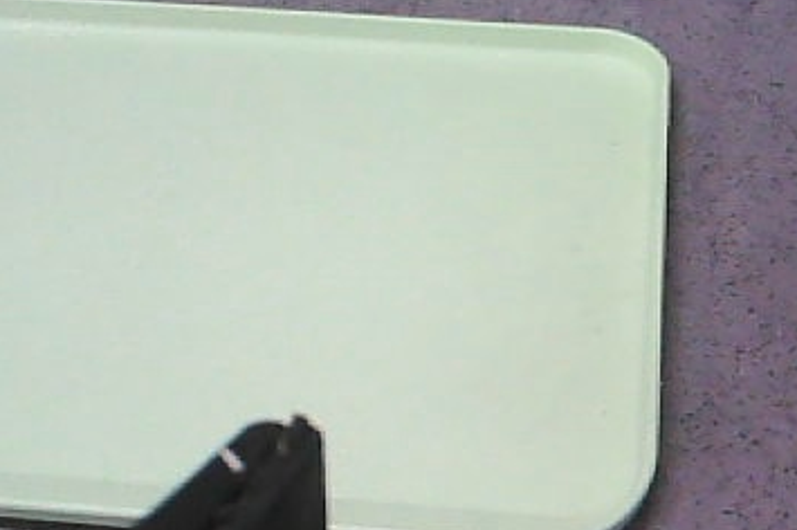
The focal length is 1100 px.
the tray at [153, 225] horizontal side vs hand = Left.
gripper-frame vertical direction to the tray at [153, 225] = Down.
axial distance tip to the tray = 27.4 centimeters.
